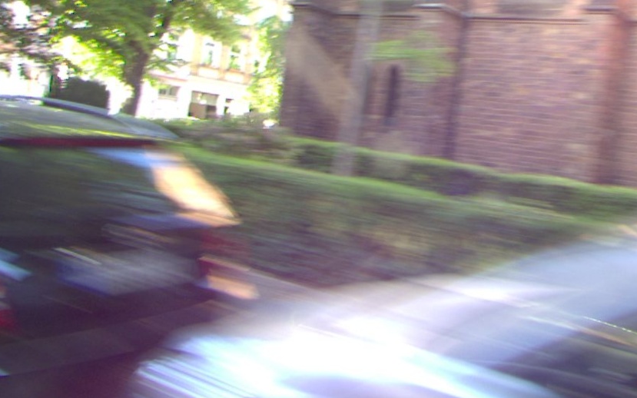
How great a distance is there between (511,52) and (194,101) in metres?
40.4

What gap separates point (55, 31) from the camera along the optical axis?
80.3 feet

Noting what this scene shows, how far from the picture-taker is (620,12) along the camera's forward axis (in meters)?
16.6

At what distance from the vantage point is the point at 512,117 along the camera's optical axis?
19508mm

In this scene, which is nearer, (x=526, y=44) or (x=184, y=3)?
(x=526, y=44)

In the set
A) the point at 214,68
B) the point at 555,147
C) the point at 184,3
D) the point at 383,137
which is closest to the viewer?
the point at 555,147

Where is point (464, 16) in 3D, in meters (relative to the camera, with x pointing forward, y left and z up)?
(20.44, -4.00, 4.84)

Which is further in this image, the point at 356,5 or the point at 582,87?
the point at 356,5

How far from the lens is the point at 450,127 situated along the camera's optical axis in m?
20.7

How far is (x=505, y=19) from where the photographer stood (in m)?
19.6

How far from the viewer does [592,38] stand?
16762 millimetres

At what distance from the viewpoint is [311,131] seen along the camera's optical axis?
23.9 m

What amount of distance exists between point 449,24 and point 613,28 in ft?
16.0

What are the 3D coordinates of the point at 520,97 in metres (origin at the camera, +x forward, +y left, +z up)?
(19.32, -5.29, 2.57)

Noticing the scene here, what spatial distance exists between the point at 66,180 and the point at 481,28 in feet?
57.9

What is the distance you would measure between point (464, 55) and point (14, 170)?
712 inches

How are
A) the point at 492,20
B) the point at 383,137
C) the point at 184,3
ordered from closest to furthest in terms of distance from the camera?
the point at 492,20, the point at 383,137, the point at 184,3

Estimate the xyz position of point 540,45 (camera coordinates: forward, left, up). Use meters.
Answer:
(18.97, -5.75, 3.84)

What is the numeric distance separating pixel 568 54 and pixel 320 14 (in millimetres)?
8184

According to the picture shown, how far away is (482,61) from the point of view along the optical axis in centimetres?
2018

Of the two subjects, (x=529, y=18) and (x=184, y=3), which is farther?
(x=184, y=3)

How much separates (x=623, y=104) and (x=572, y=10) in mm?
2771

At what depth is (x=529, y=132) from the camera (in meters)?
19.1
